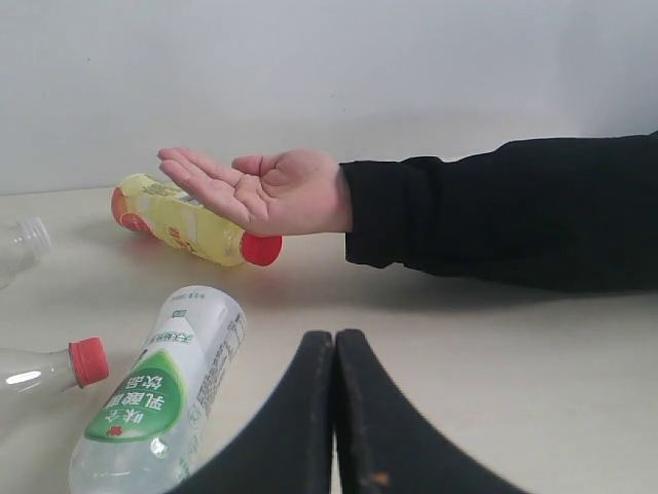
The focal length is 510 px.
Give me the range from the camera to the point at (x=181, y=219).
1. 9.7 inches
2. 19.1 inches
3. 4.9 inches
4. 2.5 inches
2.
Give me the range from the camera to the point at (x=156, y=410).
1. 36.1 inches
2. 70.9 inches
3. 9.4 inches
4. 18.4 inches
3.
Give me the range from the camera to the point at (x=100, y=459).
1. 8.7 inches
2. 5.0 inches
1.
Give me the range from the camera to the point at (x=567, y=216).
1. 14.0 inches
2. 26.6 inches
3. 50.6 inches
1.
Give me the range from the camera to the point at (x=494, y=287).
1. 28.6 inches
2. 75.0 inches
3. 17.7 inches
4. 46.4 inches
3.
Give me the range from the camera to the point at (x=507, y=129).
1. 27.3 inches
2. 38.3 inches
1.
